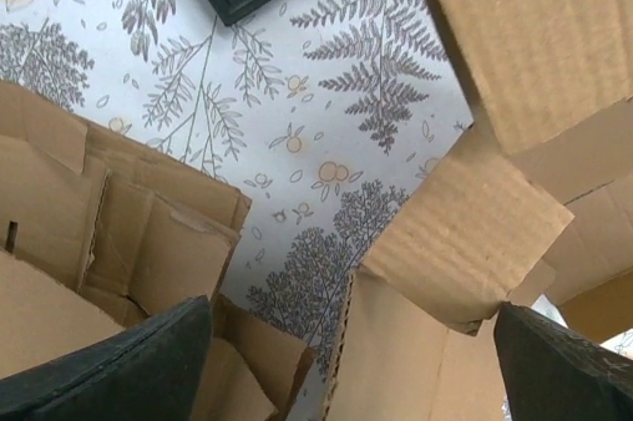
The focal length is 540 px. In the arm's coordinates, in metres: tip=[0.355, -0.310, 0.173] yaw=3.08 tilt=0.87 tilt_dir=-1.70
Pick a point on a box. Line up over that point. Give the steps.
Box: pixel (62, 192)
Going straight down, the gripper lands at: (349, 318)
Error right in the image ≈ -0.129 m
Error up in the image ≈ 0.046 m
Image right, in the arm's axes = (cos(yaw), sin(yaw)) = (cos(3.08), sin(3.08)) = (-0.998, 0.062)
Image up, in the arm's axes = (-sin(yaw), cos(yaw)) = (-0.062, -0.998)
Move = error right · image right + error up · image up = -0.129 · (-0.998, 0.062) + 0.046 · (-0.062, -0.998) = (0.126, -0.054) m
Goal = tip + move = (0.355, -0.310) + (0.126, -0.054) = (0.481, -0.364) m
Length of the move = √(0.126² + (-0.054)²) = 0.137 m
Lined up to begin with (within 0.02 m)? 0.137 ≥ 0.02, so no
